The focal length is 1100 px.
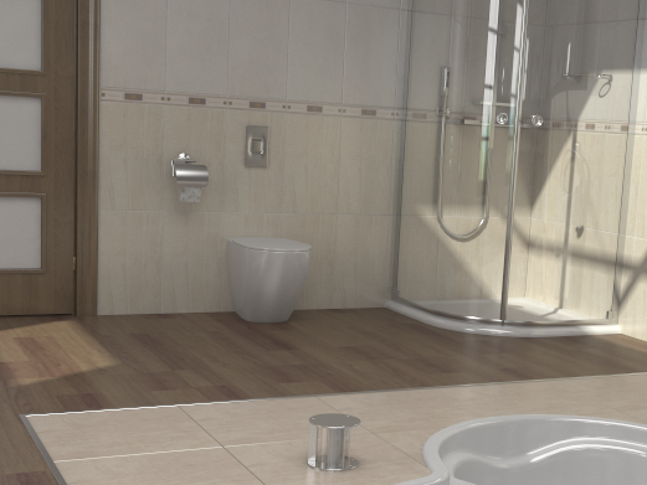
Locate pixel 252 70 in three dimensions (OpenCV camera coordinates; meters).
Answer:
(-0.34, -0.84, 5.53)

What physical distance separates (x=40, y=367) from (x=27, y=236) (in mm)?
1138

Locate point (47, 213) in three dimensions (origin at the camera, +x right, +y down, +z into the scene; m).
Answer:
(-1.26, -0.13, 5.25)

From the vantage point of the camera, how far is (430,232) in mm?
5572

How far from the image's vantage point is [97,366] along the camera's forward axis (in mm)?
4323

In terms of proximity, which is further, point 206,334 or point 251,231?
point 251,231

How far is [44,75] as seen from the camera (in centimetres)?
517

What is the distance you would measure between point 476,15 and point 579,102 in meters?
0.64

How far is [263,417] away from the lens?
368 cm

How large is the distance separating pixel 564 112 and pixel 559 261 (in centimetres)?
72

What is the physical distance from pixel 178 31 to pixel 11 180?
103 cm

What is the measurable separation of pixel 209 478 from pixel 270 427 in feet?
1.78

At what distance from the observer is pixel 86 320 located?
5.24 m

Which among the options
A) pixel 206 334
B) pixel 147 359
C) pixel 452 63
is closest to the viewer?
pixel 147 359

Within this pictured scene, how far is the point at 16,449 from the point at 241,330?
1983 mm

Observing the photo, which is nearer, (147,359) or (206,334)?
(147,359)

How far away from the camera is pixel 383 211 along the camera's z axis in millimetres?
5891

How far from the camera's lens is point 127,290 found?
542 cm

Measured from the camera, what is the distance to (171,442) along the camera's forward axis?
3363 mm

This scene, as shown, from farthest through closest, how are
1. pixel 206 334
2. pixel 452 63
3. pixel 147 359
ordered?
pixel 452 63, pixel 206 334, pixel 147 359

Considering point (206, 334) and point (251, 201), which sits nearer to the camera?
point (206, 334)

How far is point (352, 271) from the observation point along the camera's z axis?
19.2ft

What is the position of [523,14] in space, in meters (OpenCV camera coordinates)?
(0.93, -1.07, 5.15)
